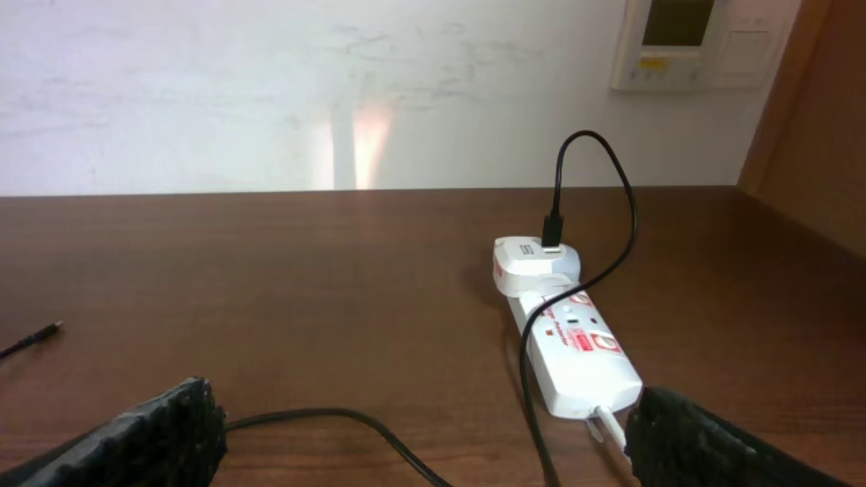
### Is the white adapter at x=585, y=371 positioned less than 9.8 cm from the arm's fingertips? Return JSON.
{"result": false}

